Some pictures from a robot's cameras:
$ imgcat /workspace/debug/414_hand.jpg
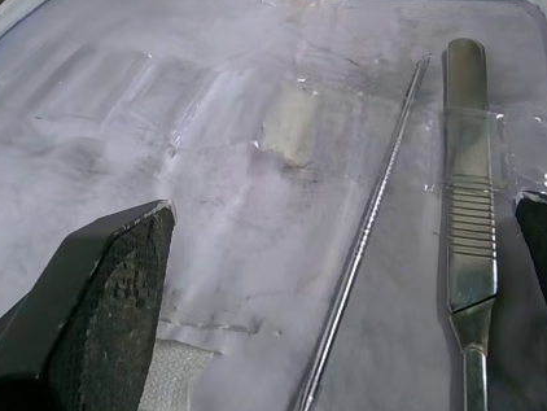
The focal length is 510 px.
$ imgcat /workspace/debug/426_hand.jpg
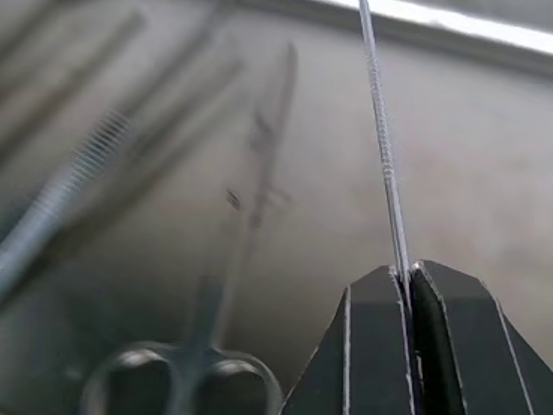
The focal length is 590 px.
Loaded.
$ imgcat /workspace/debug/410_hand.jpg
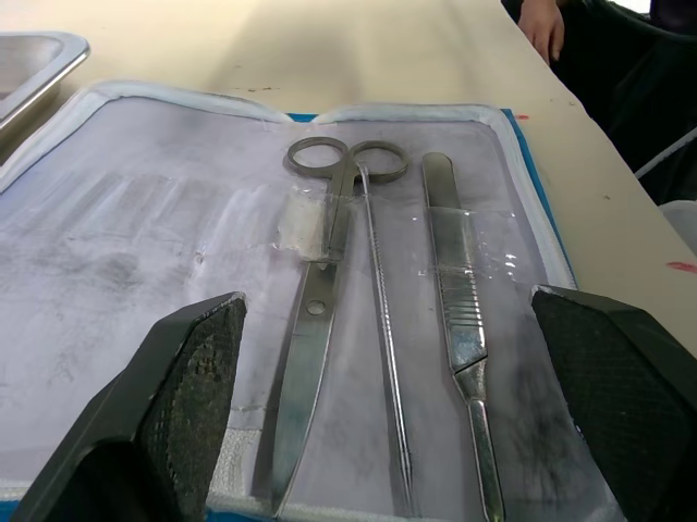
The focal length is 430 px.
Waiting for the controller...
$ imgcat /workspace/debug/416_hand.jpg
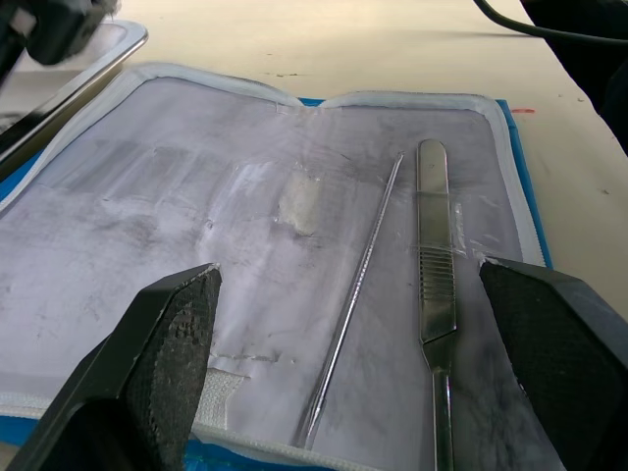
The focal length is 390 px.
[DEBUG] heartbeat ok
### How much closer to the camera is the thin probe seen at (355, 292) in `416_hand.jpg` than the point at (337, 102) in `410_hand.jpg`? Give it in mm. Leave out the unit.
102

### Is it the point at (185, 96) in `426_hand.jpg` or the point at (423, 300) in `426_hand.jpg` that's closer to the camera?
point at (423, 300) in `426_hand.jpg`

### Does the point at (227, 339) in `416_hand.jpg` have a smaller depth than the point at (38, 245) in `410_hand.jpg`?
yes

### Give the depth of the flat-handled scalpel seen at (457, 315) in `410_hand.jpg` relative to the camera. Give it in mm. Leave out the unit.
102

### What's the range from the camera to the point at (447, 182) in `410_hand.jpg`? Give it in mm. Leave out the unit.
143

